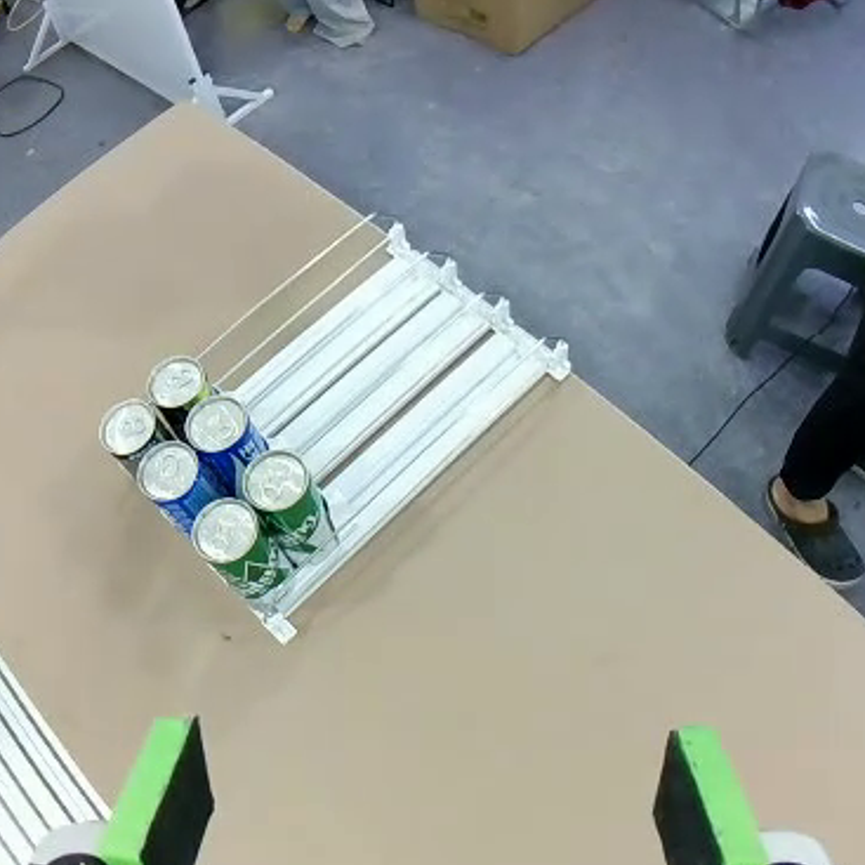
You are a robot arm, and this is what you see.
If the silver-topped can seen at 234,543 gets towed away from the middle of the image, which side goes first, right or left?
Left
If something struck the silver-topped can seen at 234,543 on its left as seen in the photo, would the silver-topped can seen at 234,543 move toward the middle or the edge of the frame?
The middle
